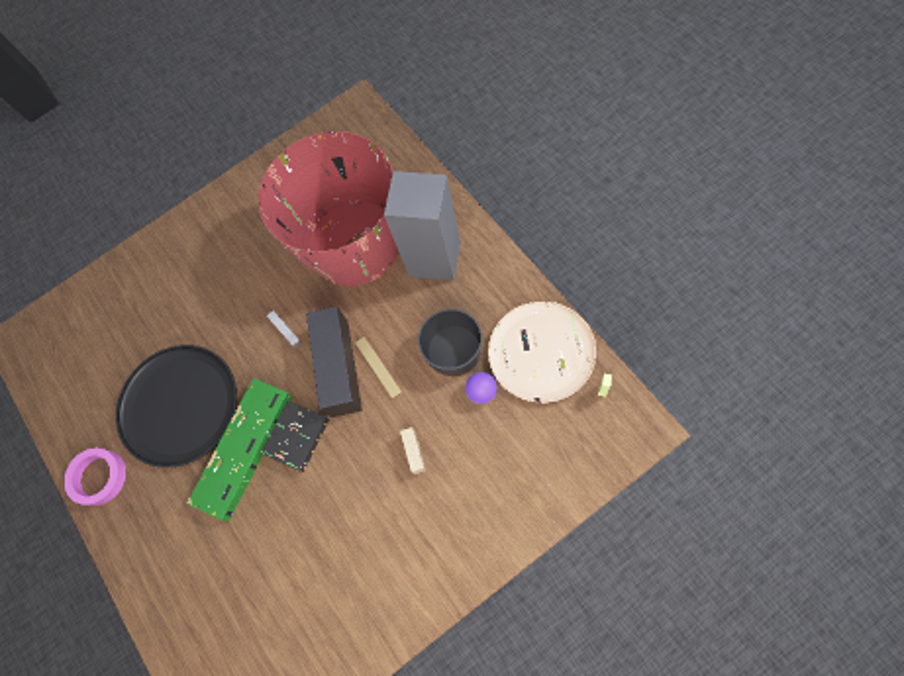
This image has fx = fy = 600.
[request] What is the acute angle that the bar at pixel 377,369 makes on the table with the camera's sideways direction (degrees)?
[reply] 56 deg
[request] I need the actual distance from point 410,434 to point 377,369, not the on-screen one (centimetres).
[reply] 16 centimetres
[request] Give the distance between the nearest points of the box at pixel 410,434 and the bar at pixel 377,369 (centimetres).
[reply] 7 centimetres
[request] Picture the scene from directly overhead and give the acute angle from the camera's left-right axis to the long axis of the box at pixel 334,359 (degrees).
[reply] 78 deg
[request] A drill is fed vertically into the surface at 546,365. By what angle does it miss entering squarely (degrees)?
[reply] 0 deg
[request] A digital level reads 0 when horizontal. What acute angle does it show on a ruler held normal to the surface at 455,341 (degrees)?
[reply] 90 deg
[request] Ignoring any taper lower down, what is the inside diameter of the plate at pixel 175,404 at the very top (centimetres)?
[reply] 23 centimetres
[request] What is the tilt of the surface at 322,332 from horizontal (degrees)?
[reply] 0 deg
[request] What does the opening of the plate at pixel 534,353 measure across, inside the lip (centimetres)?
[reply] 20 centimetres
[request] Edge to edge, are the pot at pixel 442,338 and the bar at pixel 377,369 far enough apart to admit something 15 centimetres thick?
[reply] no
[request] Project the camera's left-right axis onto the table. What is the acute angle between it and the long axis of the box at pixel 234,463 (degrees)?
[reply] 66 deg
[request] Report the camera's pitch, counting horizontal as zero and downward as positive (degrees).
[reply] 68 deg
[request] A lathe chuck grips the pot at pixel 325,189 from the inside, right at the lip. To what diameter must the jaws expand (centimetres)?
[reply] 24 centimetres
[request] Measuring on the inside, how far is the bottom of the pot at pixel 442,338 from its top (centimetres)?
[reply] 6 centimetres
